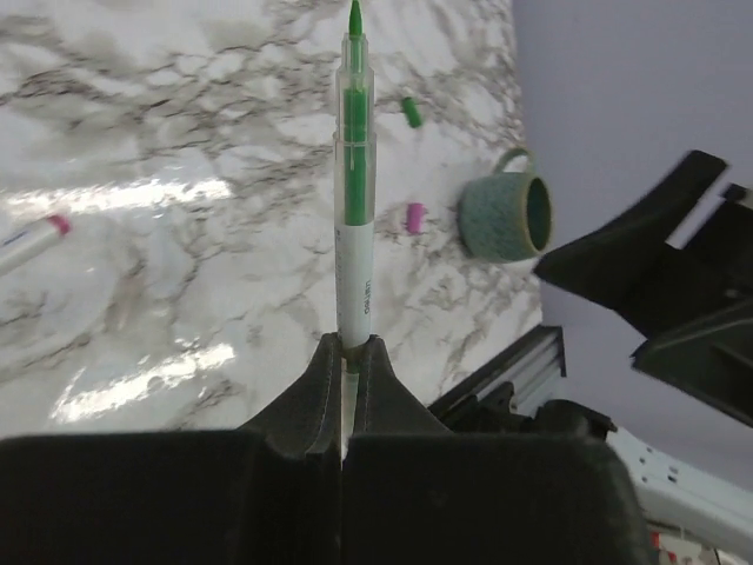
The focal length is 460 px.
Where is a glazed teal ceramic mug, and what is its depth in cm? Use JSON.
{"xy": [506, 214], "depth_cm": 50.2}
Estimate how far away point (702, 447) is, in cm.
71.8
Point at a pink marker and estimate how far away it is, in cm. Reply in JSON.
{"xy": [40, 234], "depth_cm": 22.5}
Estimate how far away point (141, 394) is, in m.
0.273
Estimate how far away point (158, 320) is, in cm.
28.0
